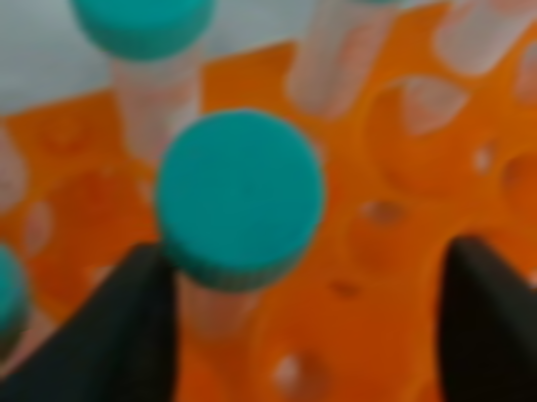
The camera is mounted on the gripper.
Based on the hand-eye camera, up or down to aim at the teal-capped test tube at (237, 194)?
up
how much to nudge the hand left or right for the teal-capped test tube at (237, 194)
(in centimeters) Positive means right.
-0.9
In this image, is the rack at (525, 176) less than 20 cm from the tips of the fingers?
Yes
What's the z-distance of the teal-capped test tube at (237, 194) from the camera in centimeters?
8.9
